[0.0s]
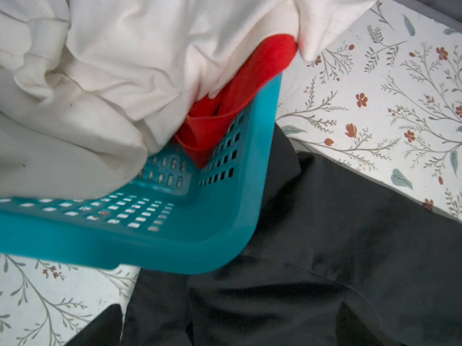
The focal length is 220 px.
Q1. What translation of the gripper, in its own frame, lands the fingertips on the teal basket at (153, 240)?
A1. 0.035 m left / 0.022 m up / 0.022 m forward

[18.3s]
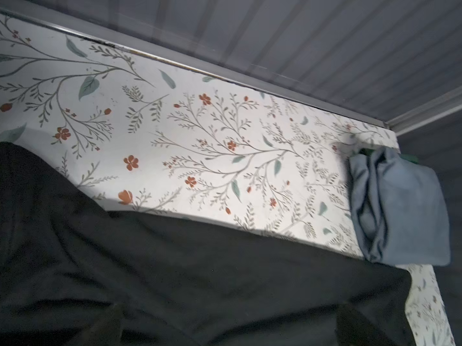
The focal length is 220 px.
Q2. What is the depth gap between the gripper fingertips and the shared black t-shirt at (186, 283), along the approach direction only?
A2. about 0.118 m

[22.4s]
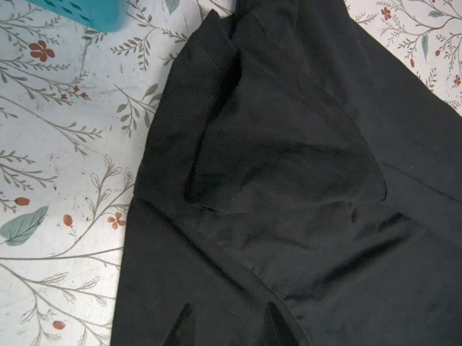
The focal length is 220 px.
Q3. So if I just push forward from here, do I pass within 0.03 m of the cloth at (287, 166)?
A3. no

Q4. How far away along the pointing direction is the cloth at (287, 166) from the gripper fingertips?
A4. about 0.112 m

